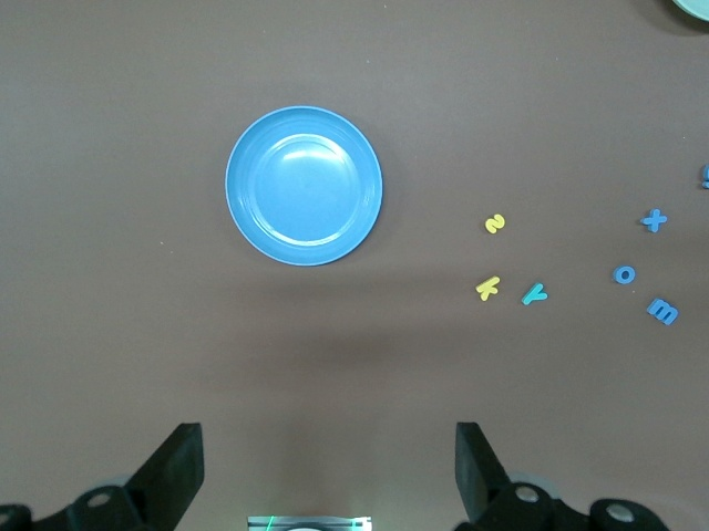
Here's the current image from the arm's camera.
Prompt: Which one, up or down in the camera frame, makes the tool point straight at the blue plate at (x=304, y=174)?
Response: It's up.

Prompt: For the next grasp on the blue plate at (x=304, y=174), shift left or shift right?
Response: Left.

